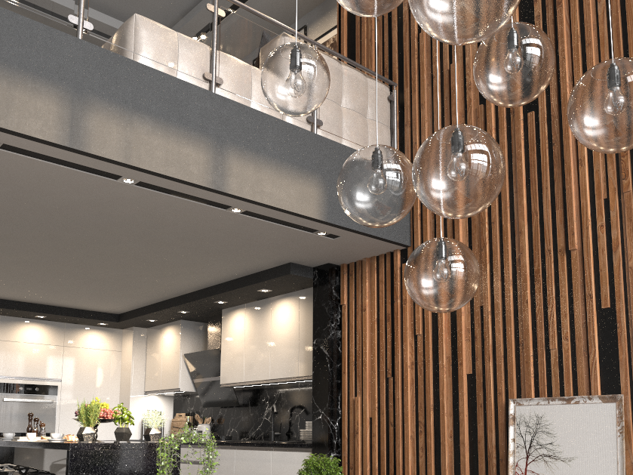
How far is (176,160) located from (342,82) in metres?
1.71

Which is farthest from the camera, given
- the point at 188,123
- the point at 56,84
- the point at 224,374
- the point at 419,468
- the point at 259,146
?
the point at 224,374

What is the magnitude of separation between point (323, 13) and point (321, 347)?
3796 millimetres

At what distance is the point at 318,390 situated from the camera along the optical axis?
17.5 ft

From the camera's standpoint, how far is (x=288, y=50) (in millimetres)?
1788

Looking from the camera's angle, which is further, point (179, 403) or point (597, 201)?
point (179, 403)

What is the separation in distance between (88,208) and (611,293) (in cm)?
325

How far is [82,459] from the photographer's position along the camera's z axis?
461 cm

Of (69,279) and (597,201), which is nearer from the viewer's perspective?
(597,201)

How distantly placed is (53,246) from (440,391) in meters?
3.13

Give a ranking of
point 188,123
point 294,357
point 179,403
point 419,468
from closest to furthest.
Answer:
point 188,123 < point 419,468 < point 294,357 < point 179,403

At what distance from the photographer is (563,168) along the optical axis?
4.26 m

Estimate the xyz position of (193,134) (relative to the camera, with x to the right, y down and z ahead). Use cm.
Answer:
(-71, -59, 397)

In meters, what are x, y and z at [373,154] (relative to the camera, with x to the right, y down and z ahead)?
(0.16, -0.23, 1.91)

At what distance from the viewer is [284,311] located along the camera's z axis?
6.22m

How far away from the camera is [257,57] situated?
455cm

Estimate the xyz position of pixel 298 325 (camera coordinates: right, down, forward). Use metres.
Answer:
(-0.17, 0.80, 6.03)

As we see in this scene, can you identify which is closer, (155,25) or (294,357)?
(155,25)

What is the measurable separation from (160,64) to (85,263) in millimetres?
2266

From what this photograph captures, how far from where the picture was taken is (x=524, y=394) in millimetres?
4078

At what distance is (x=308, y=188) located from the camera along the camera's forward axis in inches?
177

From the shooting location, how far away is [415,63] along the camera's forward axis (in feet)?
17.8

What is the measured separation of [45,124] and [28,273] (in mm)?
3033
